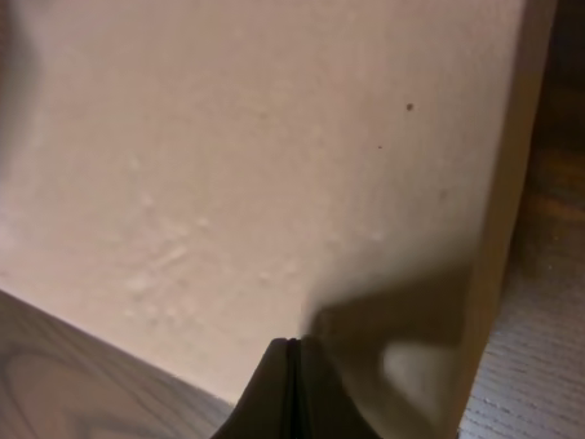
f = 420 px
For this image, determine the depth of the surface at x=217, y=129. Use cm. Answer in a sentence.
Looking through the camera, the surface at x=217, y=129 is about 11.7cm away.
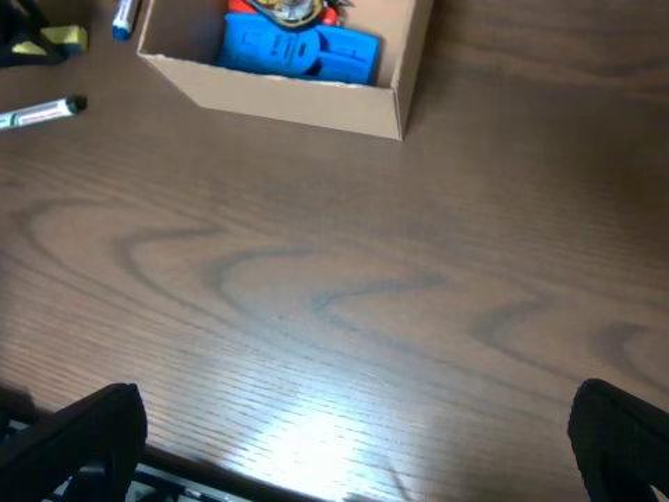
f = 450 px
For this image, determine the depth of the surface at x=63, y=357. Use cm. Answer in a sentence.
Looking through the camera, the surface at x=63, y=357 is about 42.5cm away.
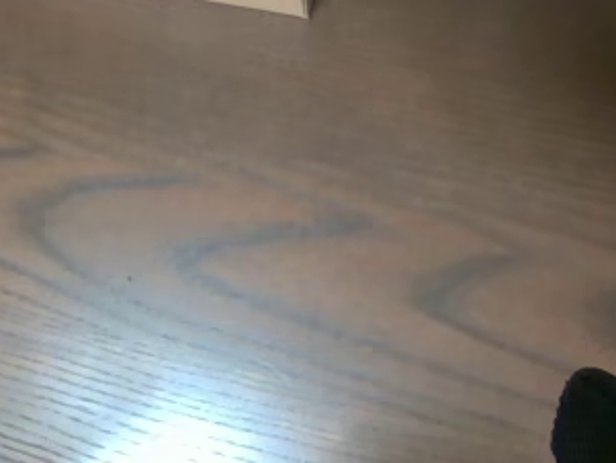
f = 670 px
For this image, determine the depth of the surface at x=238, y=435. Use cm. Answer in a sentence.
Looking through the camera, the surface at x=238, y=435 is about 37.9cm away.
